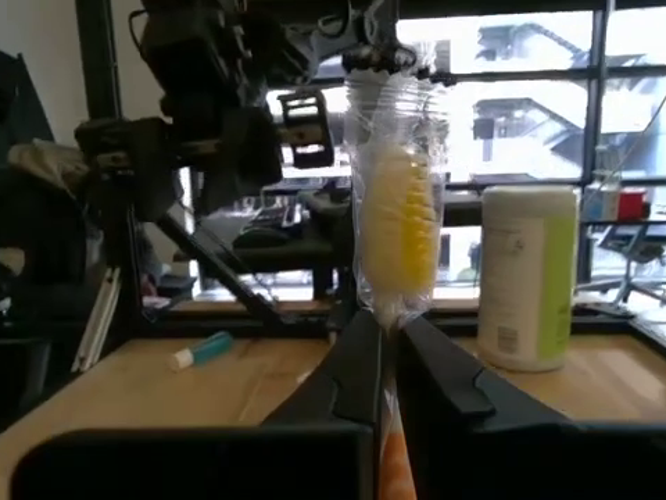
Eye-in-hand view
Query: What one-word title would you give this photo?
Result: Gripping
Query: If I'm looking through this camera, how far away is the wrapped yellow-bristled brush at (393, 209)? Tell me briefly.
Result: About 10.9 centimetres.
Query: Tell me the distance from the viewpoint to point (613, 81). Tell me briefly.
Result: Roughly 326.5 centimetres from the viewpoint.
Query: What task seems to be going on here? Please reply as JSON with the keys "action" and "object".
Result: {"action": "holding up with a gripper", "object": "plastic-wrapped item with a yellow ridged part"}
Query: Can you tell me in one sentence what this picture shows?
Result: A black gripper holds a plastic-wrapped item with a yellow, ridged part above a wooden table, with a white and green canister, a teal tube-like object, dark robotic equipment and large windows behind it.
Query: From the wrapped yellow-bristled brush at (393, 209), how far is point (58, 164)? Answer in a sentence.
Result: It comes to 135.9 centimetres.
Query: Which is farther from the spot the photo was taken from, point (299, 54) or point (58, 164)? Answer in a sentence.
Result: The farther one is point (58, 164).
